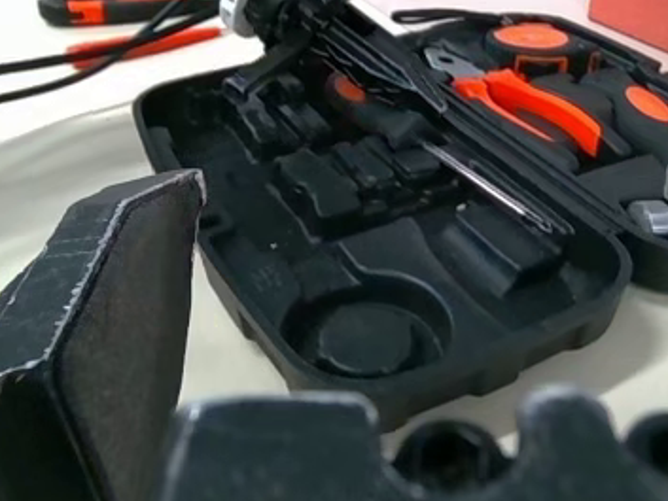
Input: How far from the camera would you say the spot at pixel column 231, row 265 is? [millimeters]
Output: 290
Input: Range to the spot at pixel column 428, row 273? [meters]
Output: 0.285
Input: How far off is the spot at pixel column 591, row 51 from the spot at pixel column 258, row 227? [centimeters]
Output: 24.1
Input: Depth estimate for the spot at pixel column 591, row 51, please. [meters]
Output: 0.428
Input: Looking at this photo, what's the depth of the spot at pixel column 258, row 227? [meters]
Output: 0.325
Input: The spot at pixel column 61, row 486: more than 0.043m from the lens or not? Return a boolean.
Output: true
